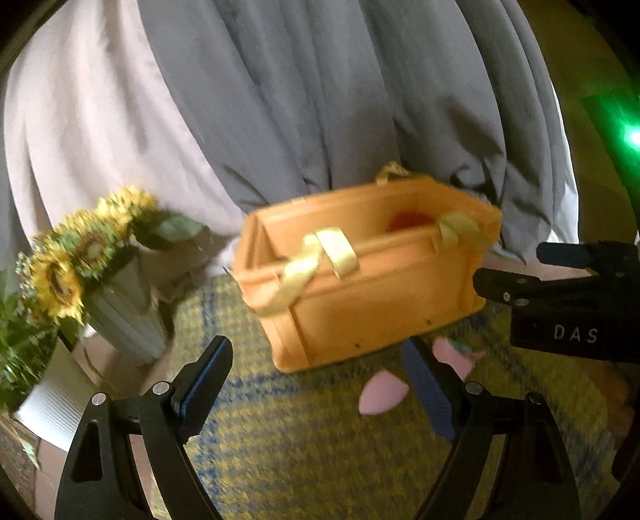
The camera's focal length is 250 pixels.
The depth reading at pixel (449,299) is 27.3 cm.
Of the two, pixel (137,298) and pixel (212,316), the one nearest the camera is pixel (137,298).
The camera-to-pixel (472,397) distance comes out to 6.2 cm.
